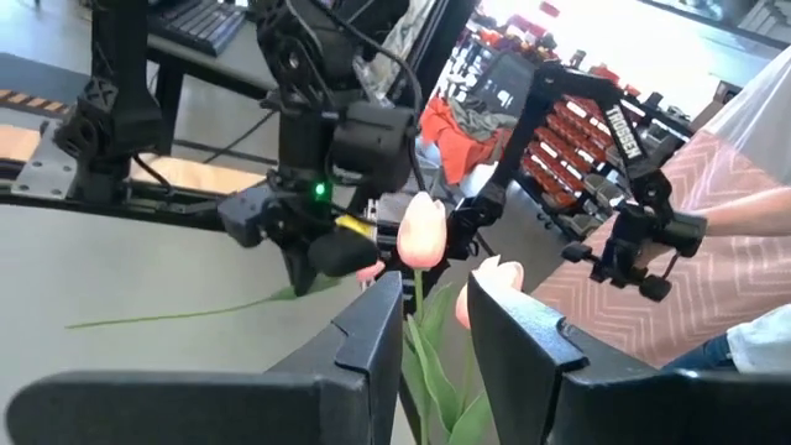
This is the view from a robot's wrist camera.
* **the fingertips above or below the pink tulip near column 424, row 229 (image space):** below
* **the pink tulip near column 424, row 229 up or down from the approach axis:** down
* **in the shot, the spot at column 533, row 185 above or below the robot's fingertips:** above
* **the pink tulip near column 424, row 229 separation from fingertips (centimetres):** 16
